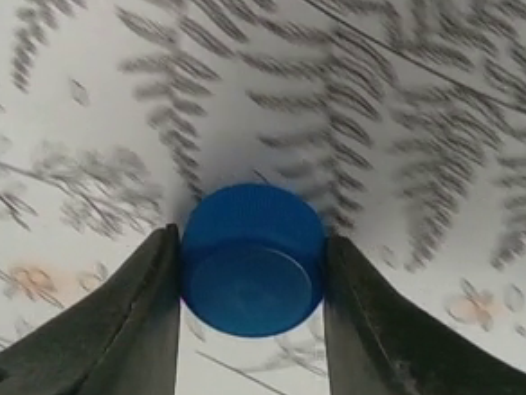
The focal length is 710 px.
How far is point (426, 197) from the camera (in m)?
0.142
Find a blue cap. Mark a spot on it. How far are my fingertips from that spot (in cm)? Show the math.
Where the fingertips would meet: at (254, 247), depth ≈ 14.9 cm
Blue cap: at (253, 238), depth ≈ 13.4 cm
Forward = object depth - fingertip depth = 13.4 - 14.9 = -1.5 cm
Right of the fingertips ≈ 0.0 cm
Down from the fingertips ≈ -0.3 cm
Distance = √(forward² + right² + down²) = √((-1.5)² + 0.0² + (-0.3)²) = 1.5 cm
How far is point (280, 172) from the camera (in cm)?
14.3
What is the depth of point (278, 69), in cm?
13.1
